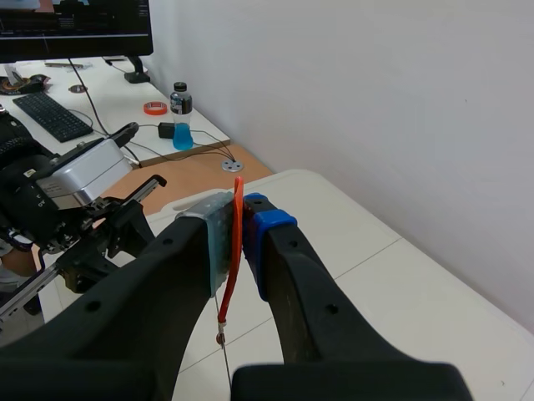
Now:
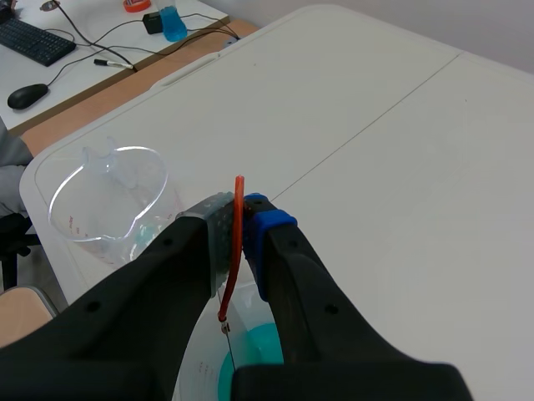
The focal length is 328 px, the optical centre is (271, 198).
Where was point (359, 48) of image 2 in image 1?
[329, 215]
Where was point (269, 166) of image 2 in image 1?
[247, 302]
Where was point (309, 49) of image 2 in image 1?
[292, 207]
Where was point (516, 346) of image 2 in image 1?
out of view
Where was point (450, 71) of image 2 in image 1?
[391, 251]
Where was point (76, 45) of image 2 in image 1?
[93, 131]
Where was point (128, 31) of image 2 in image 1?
[143, 131]
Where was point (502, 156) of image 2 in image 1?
[417, 330]
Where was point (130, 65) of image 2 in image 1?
[137, 161]
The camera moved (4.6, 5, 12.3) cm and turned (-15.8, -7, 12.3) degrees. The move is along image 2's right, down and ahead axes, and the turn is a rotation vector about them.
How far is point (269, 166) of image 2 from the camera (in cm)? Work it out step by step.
Match in image 1: (247, 302)
Lens distortion: small
With the camera's turn undone = (247, 302) rotated by (15.8, 7, -12.3) degrees = (299, 207)
Disparity in y = 207 - 166 = 41 px
Pixels from centre = 207 - 198 = 9 px
Depth = (focal length * move down - pixels from centre * move ahead) / disparity = (328 * 5 - 9 * 12.3) / 41 = (1640 - 110.7) / 41 = 1529.3 / 41 = 37.3 cm
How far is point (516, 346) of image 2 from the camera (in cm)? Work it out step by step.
Match in image 1: out of view, so can't triangulate
Depth by eye ≈ 24.0 cm
